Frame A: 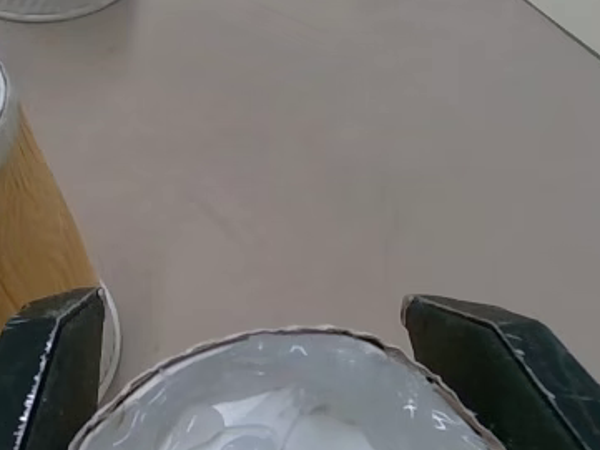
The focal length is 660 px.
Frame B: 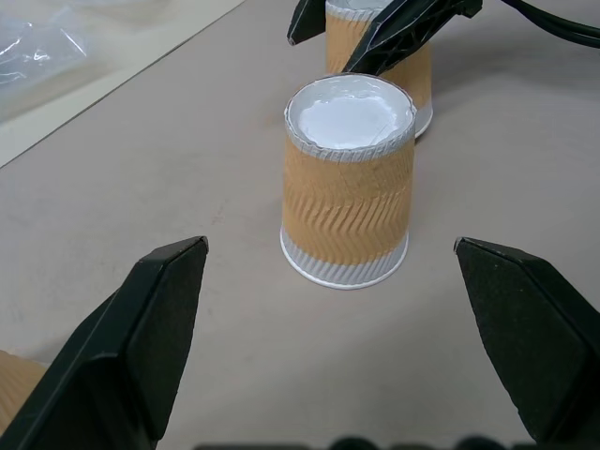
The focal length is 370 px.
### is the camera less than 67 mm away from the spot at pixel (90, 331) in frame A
no

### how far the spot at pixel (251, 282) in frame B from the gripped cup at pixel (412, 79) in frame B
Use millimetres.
~151 mm

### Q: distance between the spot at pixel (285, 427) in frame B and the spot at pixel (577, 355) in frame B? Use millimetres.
~132 mm

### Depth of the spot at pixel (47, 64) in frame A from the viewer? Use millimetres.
~253 mm

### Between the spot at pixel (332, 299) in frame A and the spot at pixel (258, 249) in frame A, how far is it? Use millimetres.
~29 mm

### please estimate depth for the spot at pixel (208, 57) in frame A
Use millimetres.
~269 mm

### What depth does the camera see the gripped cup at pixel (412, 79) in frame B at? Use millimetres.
~219 mm

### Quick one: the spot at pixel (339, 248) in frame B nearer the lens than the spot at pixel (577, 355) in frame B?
no

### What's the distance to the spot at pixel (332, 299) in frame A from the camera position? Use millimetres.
~200 mm

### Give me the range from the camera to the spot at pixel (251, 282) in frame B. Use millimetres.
~209 mm

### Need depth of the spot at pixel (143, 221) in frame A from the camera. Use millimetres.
~211 mm

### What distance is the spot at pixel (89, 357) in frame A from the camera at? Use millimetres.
~98 mm

